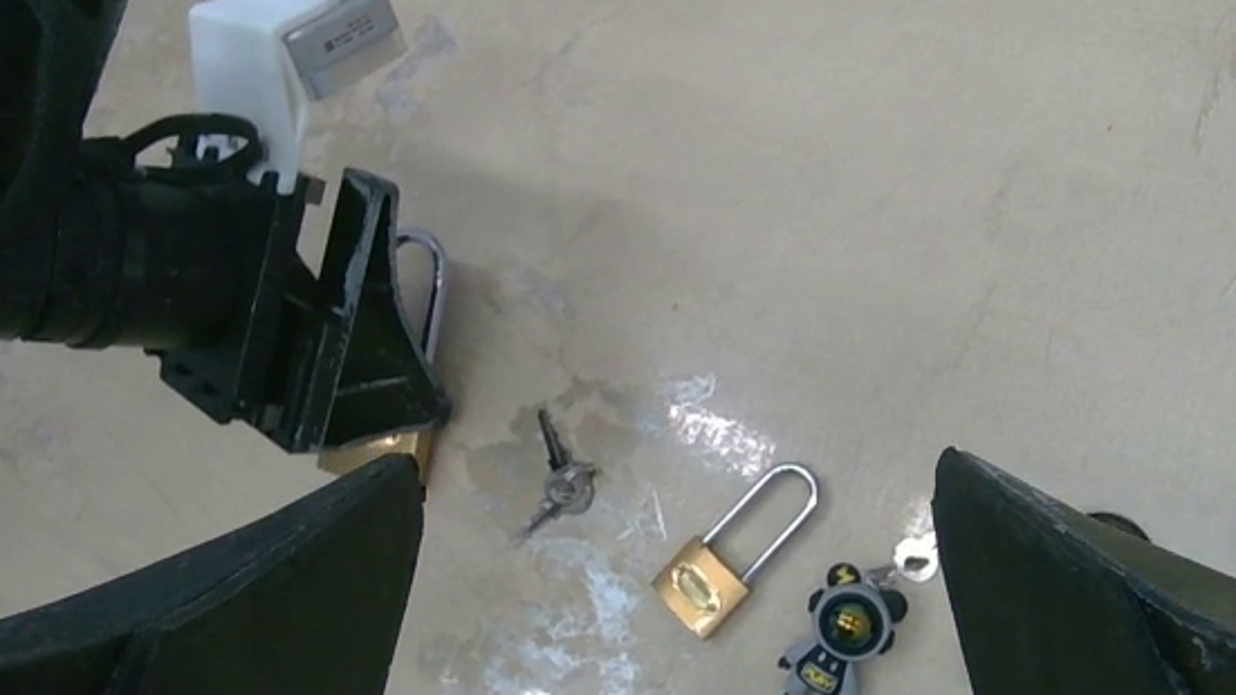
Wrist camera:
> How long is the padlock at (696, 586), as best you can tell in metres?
0.073 m
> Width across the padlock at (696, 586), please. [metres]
0.024 m
